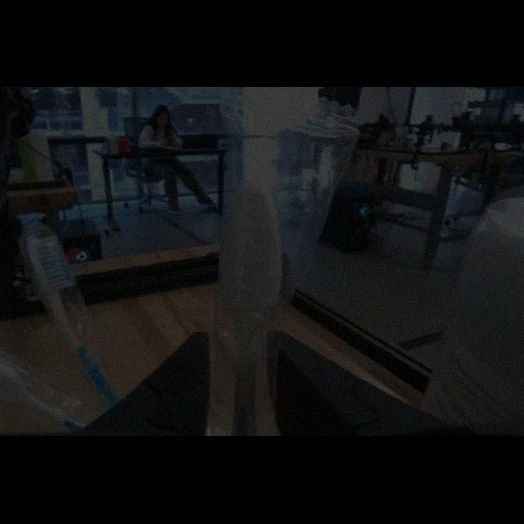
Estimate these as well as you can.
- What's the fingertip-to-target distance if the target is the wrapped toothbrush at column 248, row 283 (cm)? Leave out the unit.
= 2.2
